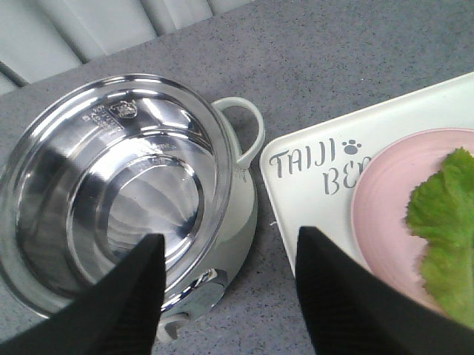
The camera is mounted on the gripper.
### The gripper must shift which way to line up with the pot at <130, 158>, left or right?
left

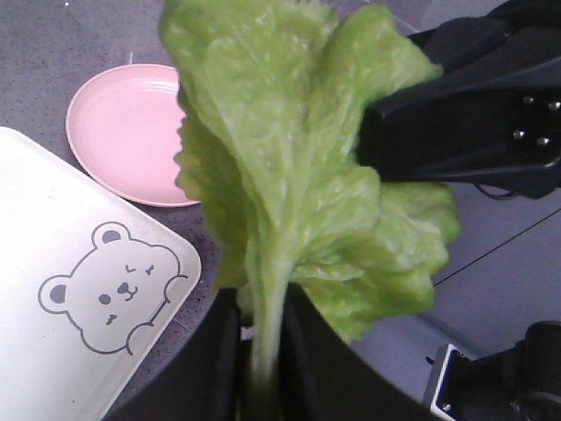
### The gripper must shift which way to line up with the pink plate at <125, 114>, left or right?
left

